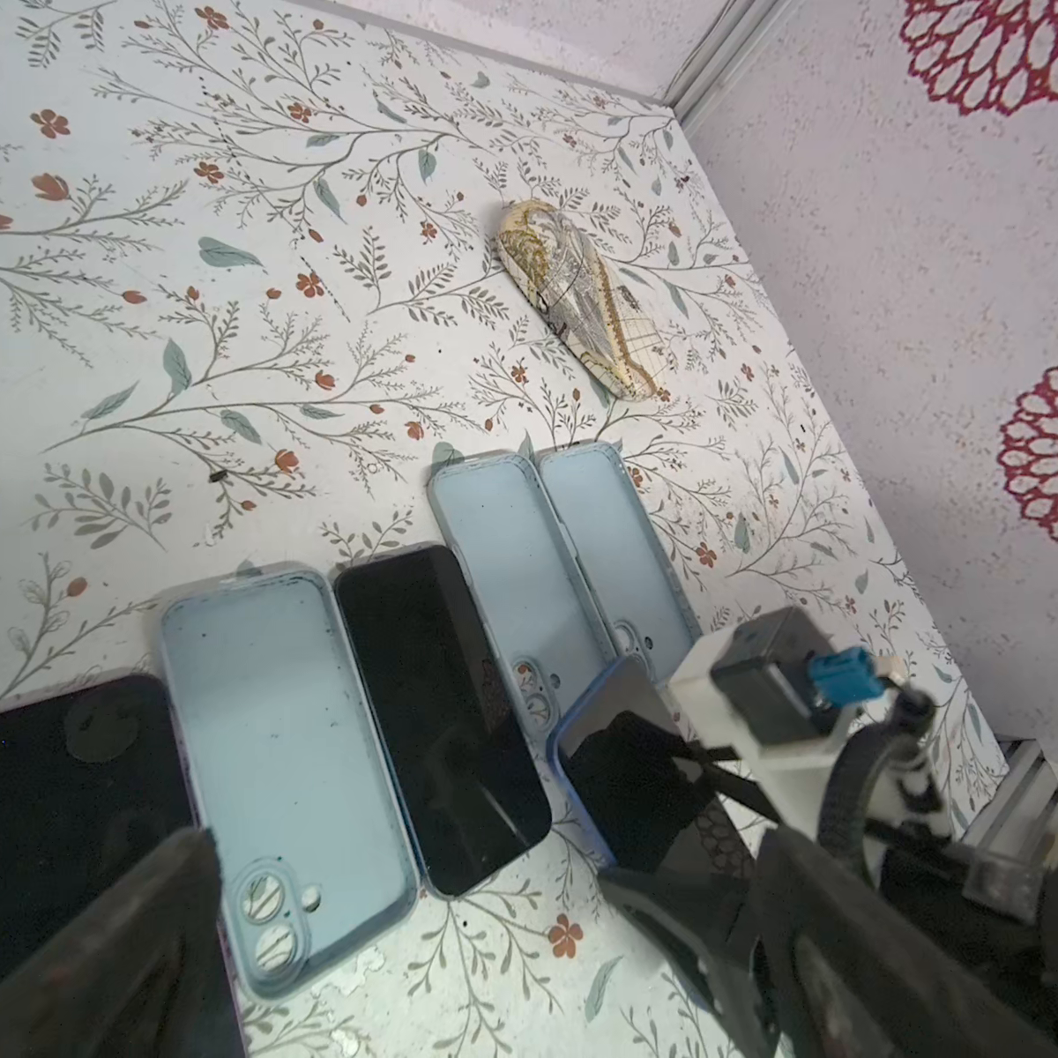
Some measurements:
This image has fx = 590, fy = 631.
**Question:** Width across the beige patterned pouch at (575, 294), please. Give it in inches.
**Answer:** 2.1 in

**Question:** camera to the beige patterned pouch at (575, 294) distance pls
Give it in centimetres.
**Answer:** 40.8 cm

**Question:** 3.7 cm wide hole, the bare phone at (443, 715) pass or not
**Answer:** no

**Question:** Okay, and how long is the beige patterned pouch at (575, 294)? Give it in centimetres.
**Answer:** 16.4 cm

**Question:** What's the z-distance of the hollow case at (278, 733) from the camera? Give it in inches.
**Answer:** 9.9 in

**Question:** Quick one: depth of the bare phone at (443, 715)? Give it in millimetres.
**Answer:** 282 mm

